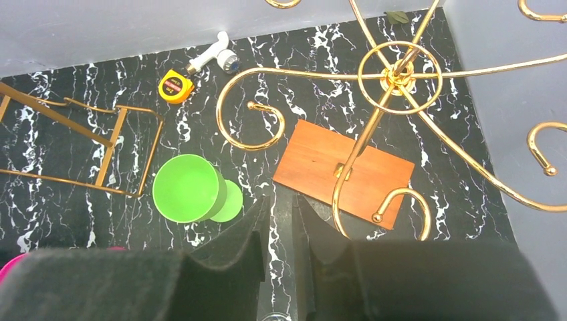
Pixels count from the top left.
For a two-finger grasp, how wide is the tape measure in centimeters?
6.3 cm, roughly.
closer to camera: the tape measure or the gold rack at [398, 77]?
The gold rack.
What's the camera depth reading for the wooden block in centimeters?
Looks like 50.3 cm.
